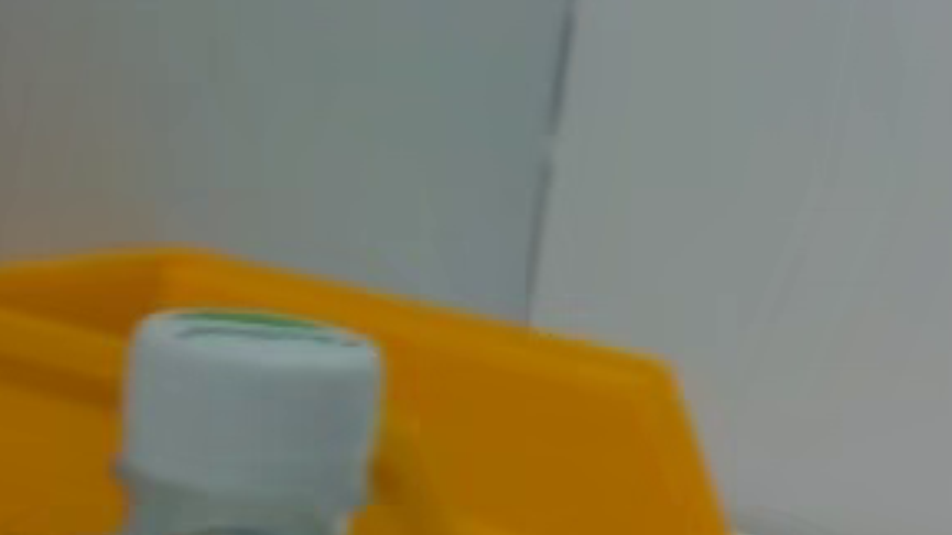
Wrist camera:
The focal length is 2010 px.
Set the gripper width for the bottle cap located at (242, 401): how wide is it (cm)? -> 3.0 cm
Measure the straight-line distance from the bottle cap located at (242, 401) to the yellow bin located at (547, 516). I need it in cm. -> 37.3 cm
As seen in the photo, which lies farther from the camera: the yellow bin located at (547, 516) or the bottle cap located at (242, 401)? -> the yellow bin
